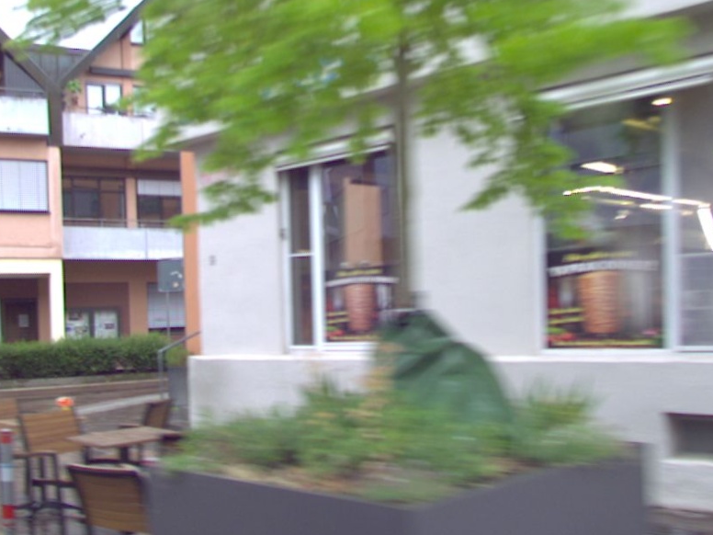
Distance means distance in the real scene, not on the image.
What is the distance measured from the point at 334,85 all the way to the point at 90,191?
2956 centimetres

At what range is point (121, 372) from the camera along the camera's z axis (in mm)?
27740

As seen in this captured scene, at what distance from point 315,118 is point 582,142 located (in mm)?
2222

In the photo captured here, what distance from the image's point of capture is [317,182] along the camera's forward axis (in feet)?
29.9

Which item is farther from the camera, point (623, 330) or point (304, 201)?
point (304, 201)

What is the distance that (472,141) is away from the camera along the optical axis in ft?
25.5

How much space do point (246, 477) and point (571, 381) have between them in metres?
6.11

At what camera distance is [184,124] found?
441cm

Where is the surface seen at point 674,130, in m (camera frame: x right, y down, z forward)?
(2.23, -0.93, 6.71)

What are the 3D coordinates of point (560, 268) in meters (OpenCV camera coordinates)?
(1.60, 0.02, 7.35)

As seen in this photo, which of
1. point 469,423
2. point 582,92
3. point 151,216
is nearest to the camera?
point 469,423

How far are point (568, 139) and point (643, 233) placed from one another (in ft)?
8.16

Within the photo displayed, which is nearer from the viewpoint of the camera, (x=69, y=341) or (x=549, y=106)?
(x=549, y=106)

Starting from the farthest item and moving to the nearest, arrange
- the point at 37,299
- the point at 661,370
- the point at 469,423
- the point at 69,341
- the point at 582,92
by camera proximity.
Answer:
1. the point at 37,299
2. the point at 69,341
3. the point at 661,370
4. the point at 582,92
5. the point at 469,423

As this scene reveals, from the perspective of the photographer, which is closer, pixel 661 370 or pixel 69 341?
pixel 661 370

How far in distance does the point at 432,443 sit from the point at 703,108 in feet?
10.8

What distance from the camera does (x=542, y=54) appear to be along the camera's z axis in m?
2.77

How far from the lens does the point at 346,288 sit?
882 cm

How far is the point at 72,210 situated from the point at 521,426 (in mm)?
29310

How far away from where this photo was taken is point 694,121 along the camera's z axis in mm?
6604

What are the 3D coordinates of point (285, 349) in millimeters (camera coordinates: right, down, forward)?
(-729, 814, 9275)

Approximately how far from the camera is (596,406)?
3641 mm

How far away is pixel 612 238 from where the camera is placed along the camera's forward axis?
7040mm
